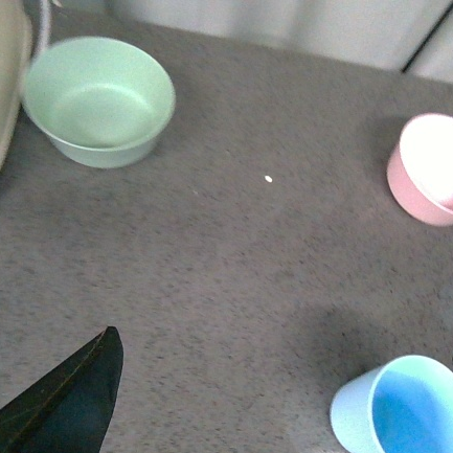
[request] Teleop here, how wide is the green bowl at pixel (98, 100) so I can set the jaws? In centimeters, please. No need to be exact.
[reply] 12 centimeters.
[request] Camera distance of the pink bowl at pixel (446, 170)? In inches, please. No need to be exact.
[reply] 17 inches.
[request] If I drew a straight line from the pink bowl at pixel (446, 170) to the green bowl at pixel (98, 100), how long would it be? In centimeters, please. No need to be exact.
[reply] 36 centimeters.
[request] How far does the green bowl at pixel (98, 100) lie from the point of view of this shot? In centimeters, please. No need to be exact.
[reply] 38 centimeters.
